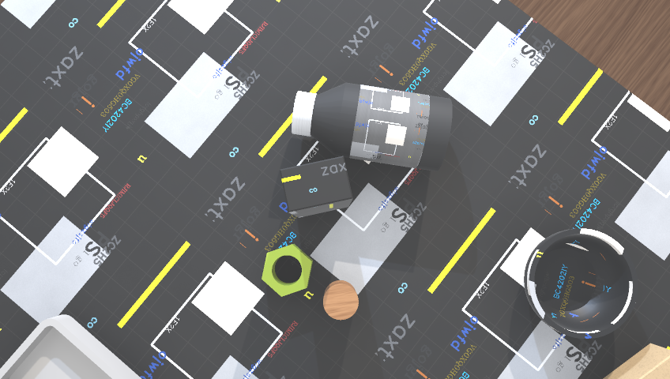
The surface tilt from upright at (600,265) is 41°.
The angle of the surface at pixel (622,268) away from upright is 6°.
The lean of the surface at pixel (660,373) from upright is 90°.
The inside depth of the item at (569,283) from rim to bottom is 0.026 m.
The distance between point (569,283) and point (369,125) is 0.187 m.
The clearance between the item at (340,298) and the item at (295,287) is 0.013 m.
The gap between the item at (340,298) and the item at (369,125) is 0.086 m.
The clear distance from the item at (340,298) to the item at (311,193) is 0.051 m.
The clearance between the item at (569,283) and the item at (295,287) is 0.147 m.
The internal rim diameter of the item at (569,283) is 0.066 m.
